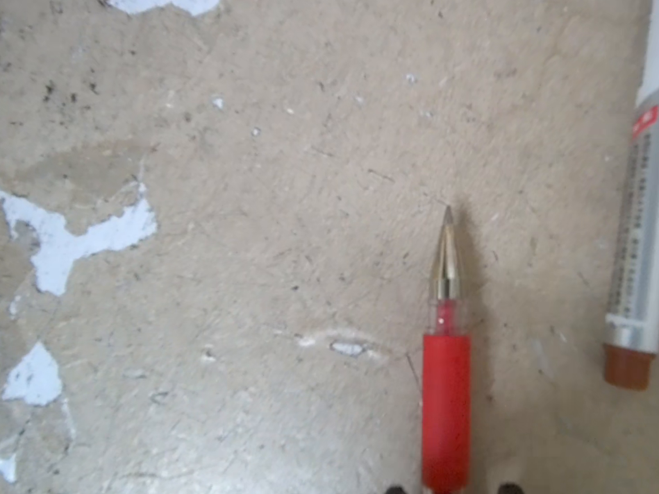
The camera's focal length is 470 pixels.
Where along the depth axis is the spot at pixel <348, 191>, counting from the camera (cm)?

11.3 centimeters or so.

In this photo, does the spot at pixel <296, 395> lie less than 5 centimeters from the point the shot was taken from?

No

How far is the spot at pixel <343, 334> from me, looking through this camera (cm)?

Maybe 11.1 centimeters.

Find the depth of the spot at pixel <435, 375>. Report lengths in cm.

9.4 centimeters, roughly.

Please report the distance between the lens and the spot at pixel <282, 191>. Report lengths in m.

0.118 meters, roughly.

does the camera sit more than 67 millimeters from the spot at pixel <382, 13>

Yes

